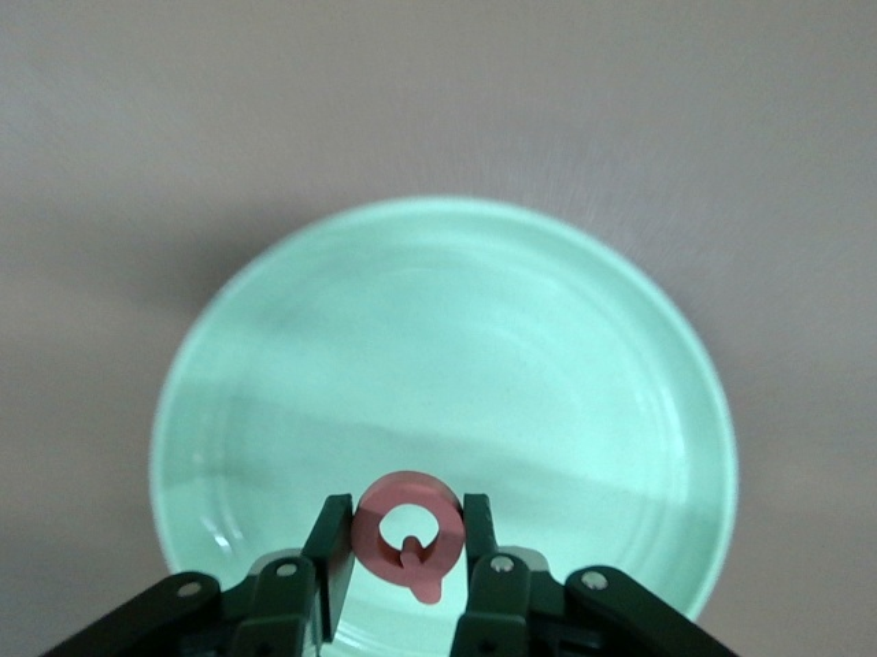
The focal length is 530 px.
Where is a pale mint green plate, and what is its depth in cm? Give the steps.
Location: (463, 341)
Edges: (167, 381), (728, 417)
Size in the image = sqrt((728 - 167)^2 + (417 - 381)^2) = 562 px
Physical size: about 18.5 cm
Depth = focal length * physical size / size in the image = 530 * 18.5 / 562 = 17.4 cm
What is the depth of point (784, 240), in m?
0.185
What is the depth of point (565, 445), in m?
0.192
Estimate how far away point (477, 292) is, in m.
0.185
